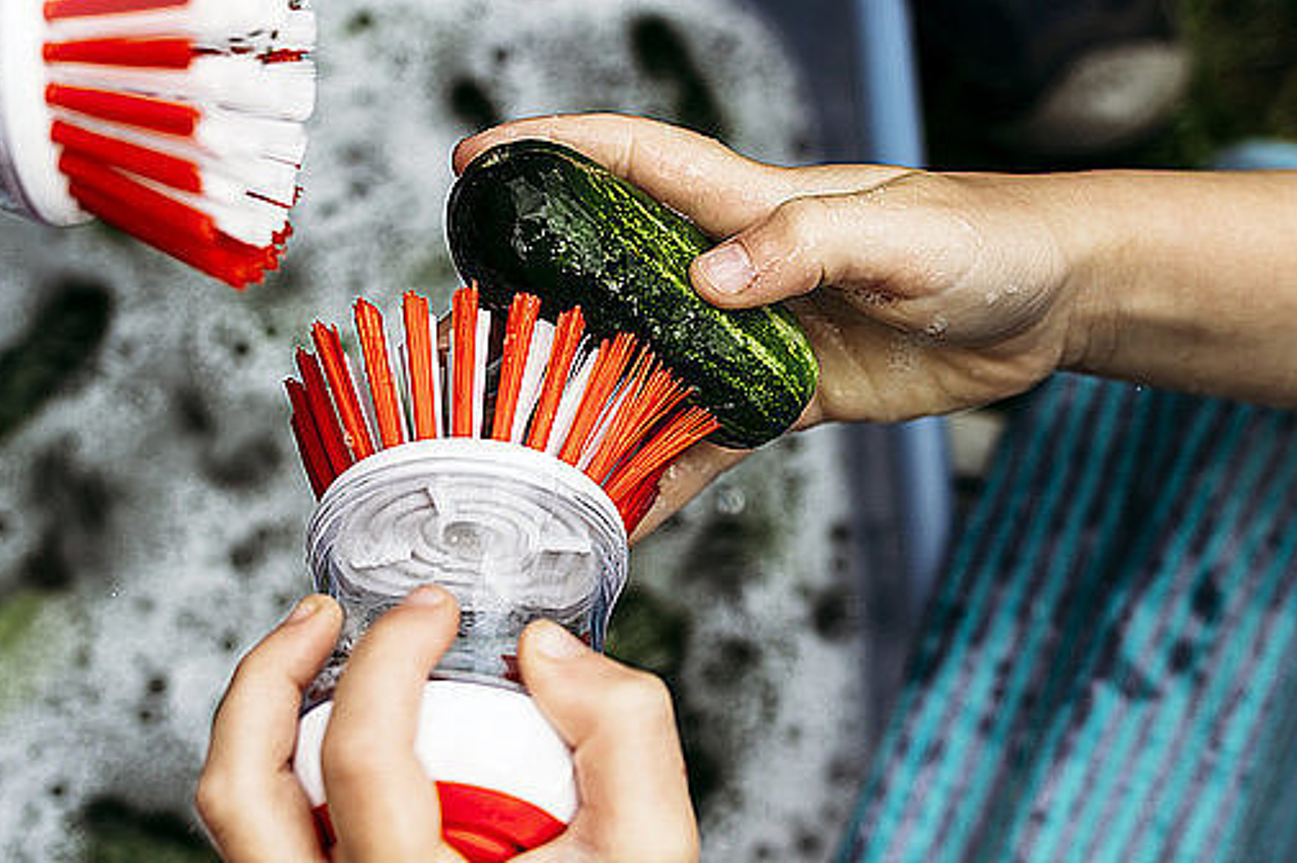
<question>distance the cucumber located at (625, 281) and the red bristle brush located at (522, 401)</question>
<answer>30 mm</answer>
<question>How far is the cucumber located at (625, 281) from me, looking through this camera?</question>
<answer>391 mm</answer>
